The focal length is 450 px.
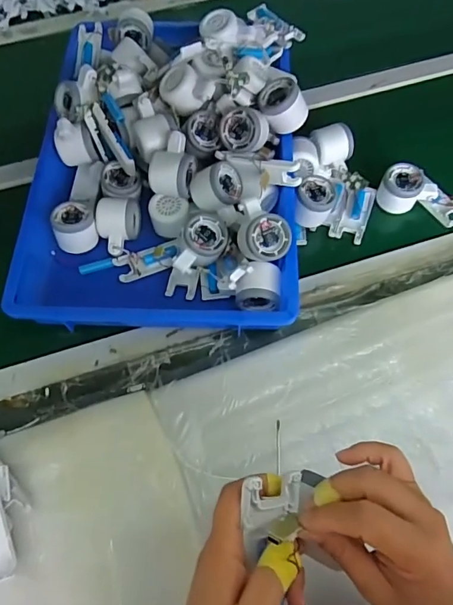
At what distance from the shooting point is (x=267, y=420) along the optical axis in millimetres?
553

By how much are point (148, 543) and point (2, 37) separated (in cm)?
93.6

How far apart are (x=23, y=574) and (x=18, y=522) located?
0.052m

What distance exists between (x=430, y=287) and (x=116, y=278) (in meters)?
0.440

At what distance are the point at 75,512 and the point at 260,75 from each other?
0.615 metres

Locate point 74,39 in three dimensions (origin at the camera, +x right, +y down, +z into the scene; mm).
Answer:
(-255, -440, 747)

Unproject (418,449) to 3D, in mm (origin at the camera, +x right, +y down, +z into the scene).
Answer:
(227, 173, 526)

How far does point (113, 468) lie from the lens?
0.527 m

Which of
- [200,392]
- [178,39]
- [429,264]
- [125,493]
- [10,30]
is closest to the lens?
[125,493]

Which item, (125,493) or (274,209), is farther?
(274,209)

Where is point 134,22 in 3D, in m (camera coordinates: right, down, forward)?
(-0.149, -0.451, 0.718)

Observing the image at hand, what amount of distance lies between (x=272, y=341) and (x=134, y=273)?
0.699 ft

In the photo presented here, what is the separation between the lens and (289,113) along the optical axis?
64.3 centimetres

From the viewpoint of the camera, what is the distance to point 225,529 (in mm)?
281

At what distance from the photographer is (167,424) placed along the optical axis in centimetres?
54.9

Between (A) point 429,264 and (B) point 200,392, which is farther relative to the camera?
(A) point 429,264

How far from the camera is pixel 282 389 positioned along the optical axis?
0.568 metres

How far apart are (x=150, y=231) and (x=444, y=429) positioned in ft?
1.549

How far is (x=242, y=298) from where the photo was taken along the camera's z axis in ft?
1.896

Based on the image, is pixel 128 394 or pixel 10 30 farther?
pixel 10 30

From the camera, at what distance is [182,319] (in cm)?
60.8

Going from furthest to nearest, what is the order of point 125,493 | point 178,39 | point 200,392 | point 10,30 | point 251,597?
point 10,30 → point 178,39 → point 200,392 → point 125,493 → point 251,597

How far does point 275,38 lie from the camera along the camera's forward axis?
710mm
